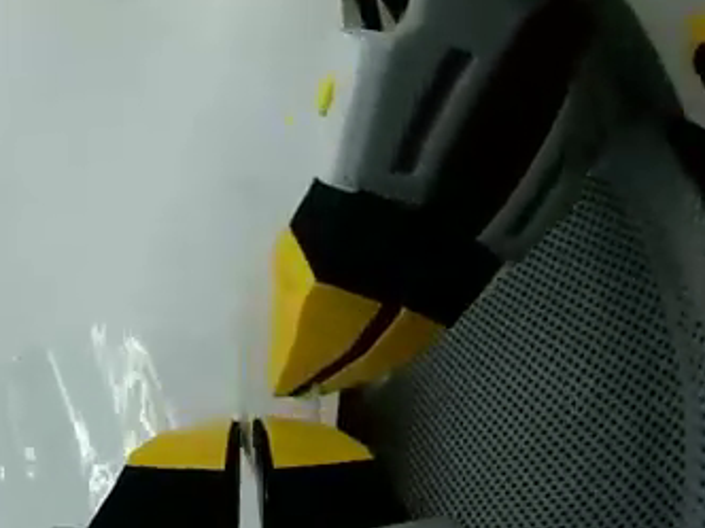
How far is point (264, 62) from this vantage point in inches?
14.01

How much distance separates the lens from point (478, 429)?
0.684 feet

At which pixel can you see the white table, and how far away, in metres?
(13, 126), 0.285 metres

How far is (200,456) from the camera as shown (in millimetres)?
84

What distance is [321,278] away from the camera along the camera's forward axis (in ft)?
0.334

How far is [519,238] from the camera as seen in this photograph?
0.117 metres

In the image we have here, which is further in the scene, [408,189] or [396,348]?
[396,348]

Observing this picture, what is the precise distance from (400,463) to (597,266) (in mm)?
141

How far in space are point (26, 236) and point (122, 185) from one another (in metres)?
0.077

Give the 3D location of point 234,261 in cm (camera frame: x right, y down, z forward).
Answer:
(-7.0, -0.1, 26.2)

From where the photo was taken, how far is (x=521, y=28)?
79 mm

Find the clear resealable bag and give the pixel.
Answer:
(94, 386)

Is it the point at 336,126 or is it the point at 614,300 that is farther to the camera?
the point at 614,300

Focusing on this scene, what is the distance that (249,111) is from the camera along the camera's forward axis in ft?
1.065

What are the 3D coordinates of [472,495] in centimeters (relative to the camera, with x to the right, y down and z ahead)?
(6.5, 11.3, 19.7)

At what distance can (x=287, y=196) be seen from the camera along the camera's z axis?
0.955ft

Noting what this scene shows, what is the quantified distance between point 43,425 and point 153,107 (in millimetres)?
251

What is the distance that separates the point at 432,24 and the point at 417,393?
205 mm

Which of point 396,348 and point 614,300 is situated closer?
point 396,348
